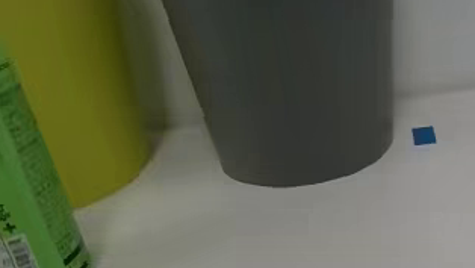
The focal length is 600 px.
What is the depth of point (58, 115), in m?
0.46
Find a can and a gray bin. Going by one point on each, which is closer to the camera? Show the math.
Can: pixel (11, 202), depth ≈ 34.0 cm
Gray bin: pixel (282, 6), depth ≈ 40.2 cm
Depths: 34.0 < 40.2
Closer: can
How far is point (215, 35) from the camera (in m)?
0.42
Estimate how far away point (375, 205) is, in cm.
43.5
